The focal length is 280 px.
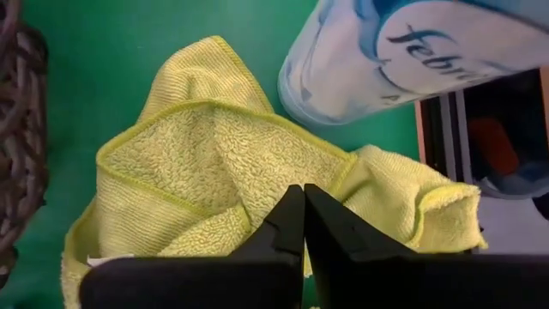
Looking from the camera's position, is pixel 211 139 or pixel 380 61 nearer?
pixel 380 61

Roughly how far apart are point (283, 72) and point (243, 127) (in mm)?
41

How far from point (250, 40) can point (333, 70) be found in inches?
4.25

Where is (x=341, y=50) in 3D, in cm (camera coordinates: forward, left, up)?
(9.3, -2.3, 3.4)

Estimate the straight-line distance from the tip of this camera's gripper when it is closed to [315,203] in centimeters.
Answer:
2.5

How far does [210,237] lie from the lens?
15.8cm

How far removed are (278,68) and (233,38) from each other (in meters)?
0.037

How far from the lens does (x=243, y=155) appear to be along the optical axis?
0.158 m

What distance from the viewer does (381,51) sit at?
7.7cm

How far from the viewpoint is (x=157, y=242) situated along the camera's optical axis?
0.157 m

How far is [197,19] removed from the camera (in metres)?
0.190

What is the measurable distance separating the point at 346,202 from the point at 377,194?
2.0cm

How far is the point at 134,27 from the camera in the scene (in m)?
0.181

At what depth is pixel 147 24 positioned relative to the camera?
0.601 ft

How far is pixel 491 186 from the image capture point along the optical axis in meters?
0.670

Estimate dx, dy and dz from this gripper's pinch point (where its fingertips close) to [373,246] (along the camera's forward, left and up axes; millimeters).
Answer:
(-48, -11, -2)

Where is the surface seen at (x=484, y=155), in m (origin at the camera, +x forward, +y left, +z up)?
(0.620, -0.471, -0.004)

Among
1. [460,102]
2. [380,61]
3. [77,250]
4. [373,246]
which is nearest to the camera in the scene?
[373,246]

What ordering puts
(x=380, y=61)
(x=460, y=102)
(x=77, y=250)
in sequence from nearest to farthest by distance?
(x=380, y=61), (x=77, y=250), (x=460, y=102)

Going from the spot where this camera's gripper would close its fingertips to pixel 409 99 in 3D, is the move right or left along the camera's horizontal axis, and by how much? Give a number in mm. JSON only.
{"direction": "right", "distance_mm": 38}

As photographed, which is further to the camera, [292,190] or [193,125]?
[193,125]

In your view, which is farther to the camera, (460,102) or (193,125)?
(460,102)

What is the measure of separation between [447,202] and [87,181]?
0.746 feet

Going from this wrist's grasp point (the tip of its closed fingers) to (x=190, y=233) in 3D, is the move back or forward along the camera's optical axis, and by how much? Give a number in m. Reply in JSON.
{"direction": "forward", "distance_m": 0.046}

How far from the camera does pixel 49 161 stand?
164mm

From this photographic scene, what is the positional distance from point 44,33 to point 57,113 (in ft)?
0.161

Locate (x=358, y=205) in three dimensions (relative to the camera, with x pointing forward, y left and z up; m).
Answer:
(0.170, -0.052, -0.031)
